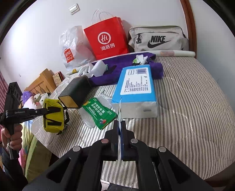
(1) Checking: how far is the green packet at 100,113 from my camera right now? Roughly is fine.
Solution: 0.24 meters
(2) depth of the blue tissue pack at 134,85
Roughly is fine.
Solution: 0.20 meters
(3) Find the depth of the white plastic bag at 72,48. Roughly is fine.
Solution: 0.47 meters
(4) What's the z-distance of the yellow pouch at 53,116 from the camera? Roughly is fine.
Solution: 0.22 meters
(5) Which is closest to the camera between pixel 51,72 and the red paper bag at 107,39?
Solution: The red paper bag at 107,39
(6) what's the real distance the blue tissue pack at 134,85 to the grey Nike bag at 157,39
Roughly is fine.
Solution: 0.39 meters
